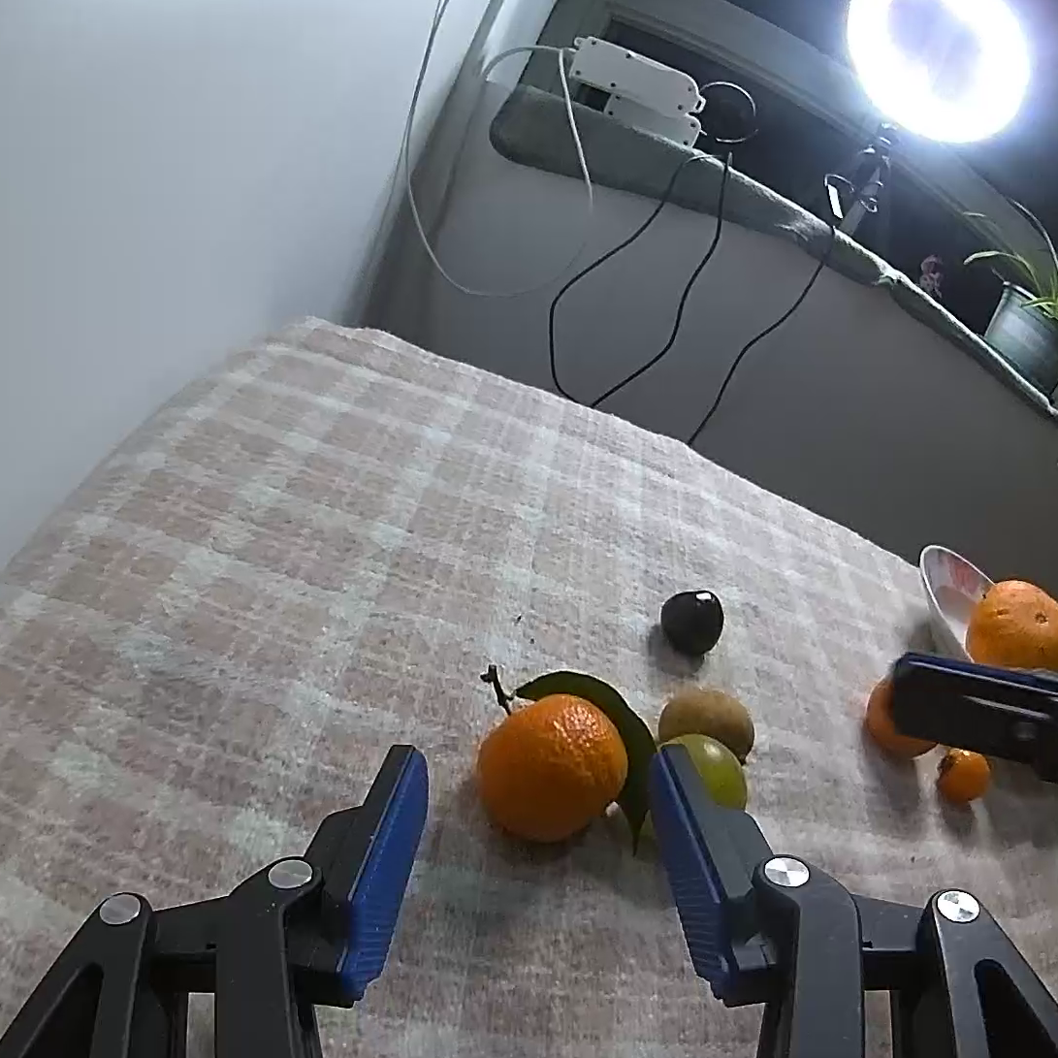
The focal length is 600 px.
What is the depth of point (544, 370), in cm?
57.1
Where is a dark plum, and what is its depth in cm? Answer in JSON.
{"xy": [690, 622], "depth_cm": 21.6}
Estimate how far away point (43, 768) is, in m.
0.103
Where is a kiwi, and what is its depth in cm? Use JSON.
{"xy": [706, 723], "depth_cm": 17.3}
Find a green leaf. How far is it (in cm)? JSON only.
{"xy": [631, 736], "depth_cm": 15.1}
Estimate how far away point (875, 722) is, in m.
0.222
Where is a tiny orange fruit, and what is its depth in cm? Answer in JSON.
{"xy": [964, 774], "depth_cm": 21.0}
